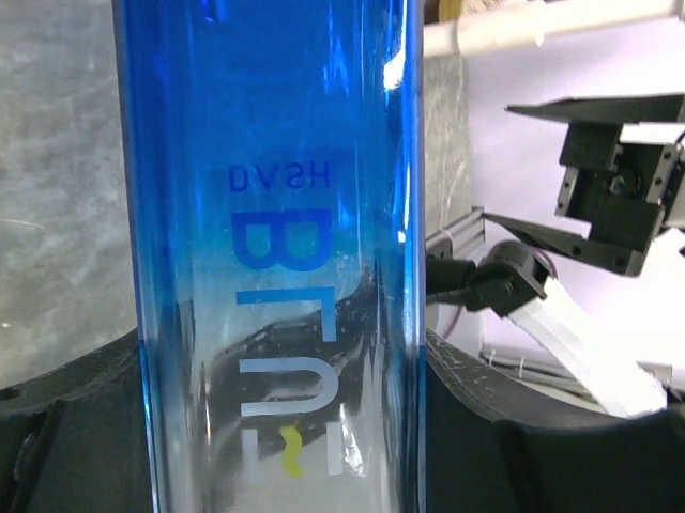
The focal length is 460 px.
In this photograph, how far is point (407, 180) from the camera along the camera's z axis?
93mm

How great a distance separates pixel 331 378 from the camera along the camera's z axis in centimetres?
9.4

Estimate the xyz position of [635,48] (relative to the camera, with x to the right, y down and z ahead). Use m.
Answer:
(0.422, -0.301, 0.690)

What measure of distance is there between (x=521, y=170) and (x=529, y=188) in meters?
0.034

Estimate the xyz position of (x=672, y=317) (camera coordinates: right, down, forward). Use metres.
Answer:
(0.522, 0.098, 0.758)

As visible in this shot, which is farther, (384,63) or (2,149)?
(2,149)

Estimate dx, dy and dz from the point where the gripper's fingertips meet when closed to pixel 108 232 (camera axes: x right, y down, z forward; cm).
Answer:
(-12.1, -3.2, 11.1)

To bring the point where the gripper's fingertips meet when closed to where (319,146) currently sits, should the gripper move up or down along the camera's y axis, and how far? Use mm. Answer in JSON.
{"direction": "up", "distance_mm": 39}

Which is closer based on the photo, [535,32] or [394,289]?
[394,289]

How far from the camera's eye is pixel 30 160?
0.221m

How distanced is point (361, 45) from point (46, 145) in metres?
0.211

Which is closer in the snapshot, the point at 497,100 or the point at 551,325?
the point at 551,325

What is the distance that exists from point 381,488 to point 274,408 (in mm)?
30

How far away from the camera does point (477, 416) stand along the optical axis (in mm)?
74

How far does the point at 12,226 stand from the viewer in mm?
216

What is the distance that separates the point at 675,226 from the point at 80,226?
17.14 inches

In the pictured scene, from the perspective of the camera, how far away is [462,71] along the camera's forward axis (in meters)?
0.737

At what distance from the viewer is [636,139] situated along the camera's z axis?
0.414 m

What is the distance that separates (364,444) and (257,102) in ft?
0.236

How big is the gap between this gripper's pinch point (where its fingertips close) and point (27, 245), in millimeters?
164

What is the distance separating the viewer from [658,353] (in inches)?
30.73

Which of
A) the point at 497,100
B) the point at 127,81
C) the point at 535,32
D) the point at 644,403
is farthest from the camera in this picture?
the point at 497,100

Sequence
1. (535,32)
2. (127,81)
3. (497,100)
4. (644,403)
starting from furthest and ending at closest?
(497,100) > (644,403) > (535,32) > (127,81)

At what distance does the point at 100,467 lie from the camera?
0.251 feet

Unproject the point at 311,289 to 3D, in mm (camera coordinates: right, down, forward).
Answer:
(-6, 6, 92)

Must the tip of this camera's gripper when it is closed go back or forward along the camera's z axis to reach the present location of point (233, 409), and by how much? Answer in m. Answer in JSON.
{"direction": "back", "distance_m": 0.057}

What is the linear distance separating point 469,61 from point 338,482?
0.786 m
